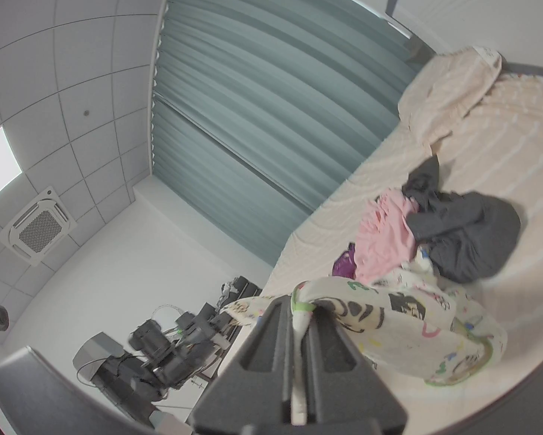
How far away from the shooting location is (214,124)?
1.940 meters

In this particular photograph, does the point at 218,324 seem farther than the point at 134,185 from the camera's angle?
No

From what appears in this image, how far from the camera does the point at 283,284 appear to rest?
4.029ft

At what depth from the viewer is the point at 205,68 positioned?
1543mm

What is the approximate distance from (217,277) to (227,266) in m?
0.354

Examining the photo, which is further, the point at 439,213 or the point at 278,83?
the point at 278,83

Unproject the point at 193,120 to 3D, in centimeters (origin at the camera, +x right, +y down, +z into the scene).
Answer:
(-94.1, -111.4, 203.0)

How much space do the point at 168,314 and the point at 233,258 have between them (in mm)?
1348

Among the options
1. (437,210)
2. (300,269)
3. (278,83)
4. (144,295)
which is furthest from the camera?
(144,295)

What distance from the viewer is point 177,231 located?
122.63 inches

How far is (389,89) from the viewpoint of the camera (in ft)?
3.549

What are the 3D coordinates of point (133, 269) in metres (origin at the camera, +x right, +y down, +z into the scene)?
(-2.257, 0.872, 2.777)

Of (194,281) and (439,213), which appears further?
(194,281)

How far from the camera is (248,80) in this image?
1457 mm

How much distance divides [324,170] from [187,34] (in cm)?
195.7

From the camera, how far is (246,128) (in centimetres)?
179.4

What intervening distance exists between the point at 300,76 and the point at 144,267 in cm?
340.3

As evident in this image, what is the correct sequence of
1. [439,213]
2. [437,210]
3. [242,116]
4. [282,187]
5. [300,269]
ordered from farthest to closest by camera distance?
[282,187] > [242,116] > [300,269] > [437,210] > [439,213]

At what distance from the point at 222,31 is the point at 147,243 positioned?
3231 millimetres

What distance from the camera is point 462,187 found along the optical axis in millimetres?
316

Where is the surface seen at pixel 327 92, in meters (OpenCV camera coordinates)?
(0.420, -0.950, 1.254)

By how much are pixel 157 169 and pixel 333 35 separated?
329.5cm

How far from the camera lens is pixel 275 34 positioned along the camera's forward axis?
3.631 ft
